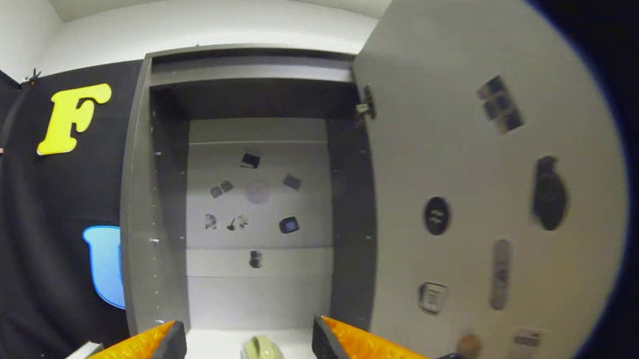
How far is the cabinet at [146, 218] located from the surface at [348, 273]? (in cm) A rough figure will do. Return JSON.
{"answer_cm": 40}
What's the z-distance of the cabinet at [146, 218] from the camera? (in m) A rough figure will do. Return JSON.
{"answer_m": 0.33}
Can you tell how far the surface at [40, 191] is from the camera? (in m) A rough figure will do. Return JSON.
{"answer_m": 0.50}
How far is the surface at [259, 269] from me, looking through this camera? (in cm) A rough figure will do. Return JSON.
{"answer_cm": 58}
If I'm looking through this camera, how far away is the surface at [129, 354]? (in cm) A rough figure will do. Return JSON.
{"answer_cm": 7}
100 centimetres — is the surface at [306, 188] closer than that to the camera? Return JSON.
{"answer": true}
